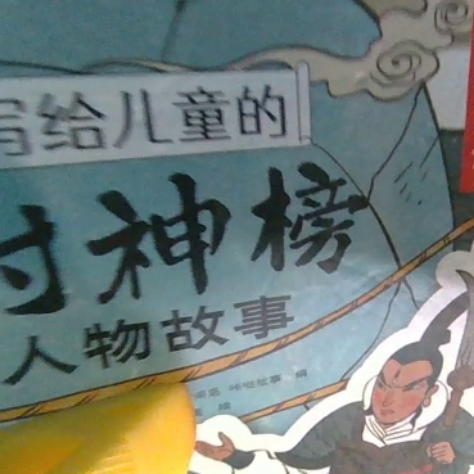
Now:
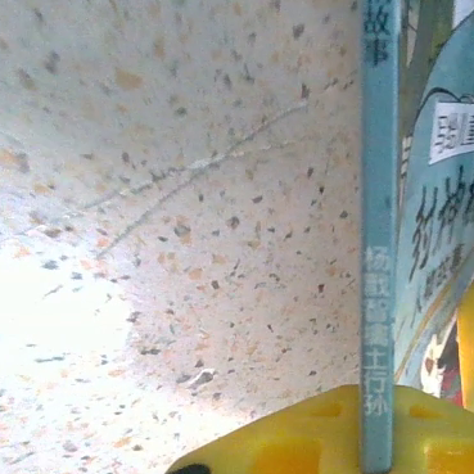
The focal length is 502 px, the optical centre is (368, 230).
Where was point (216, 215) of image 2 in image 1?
out of view
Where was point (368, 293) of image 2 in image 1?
moved
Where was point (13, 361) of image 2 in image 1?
out of view
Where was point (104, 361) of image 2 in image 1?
out of view
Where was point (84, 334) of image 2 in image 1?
out of view
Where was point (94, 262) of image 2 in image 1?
out of view
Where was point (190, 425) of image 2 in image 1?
out of view
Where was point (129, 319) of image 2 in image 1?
out of view
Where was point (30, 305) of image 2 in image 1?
out of view
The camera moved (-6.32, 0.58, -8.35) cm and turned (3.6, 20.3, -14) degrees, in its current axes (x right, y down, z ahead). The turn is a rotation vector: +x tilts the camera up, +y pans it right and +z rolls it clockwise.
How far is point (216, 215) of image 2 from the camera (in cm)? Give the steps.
In image 1: out of view, so can't triangulate
Depth by eye ≈ 13.5 cm
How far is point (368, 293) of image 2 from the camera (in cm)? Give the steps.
In image 1: it moved, so can't triangulate
Depth by eye ≈ 6.3 cm
